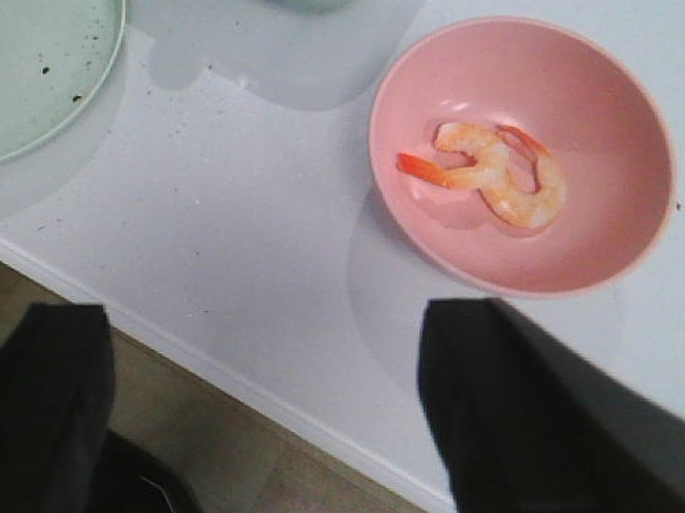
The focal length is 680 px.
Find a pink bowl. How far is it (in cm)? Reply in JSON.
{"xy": [528, 74], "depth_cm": 34.1}
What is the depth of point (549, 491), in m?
0.073
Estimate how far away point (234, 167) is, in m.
0.360
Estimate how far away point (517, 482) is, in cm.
7.5
